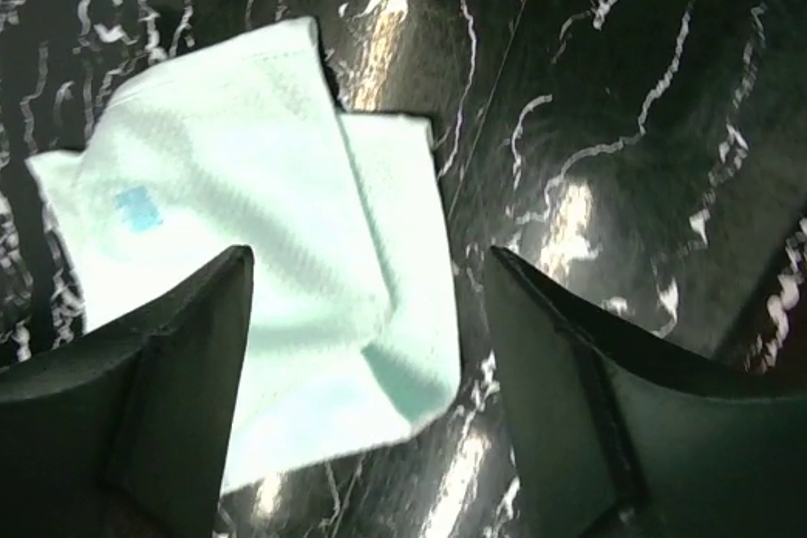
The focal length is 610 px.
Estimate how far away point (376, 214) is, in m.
0.276
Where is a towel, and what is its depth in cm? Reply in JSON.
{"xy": [221, 149], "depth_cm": 29.0}
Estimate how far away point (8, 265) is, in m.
0.389
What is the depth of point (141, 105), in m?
0.294
